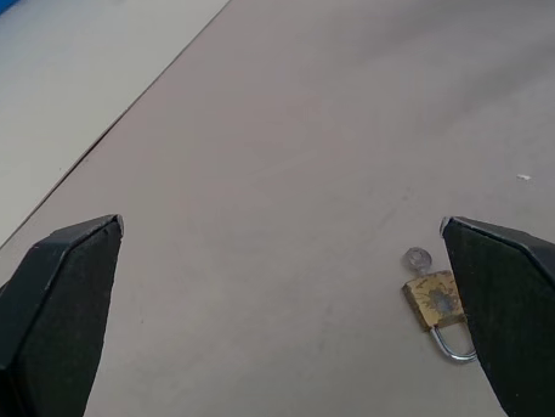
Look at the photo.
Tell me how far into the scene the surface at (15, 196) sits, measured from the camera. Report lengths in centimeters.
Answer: ~24.6 cm
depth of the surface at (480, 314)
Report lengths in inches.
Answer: ~3.6 in
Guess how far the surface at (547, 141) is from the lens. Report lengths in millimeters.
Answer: ~252 mm
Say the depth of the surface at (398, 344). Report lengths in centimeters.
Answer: ~19.8 cm
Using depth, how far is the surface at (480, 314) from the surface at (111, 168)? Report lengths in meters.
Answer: ~0.213 m
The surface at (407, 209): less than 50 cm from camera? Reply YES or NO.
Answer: YES
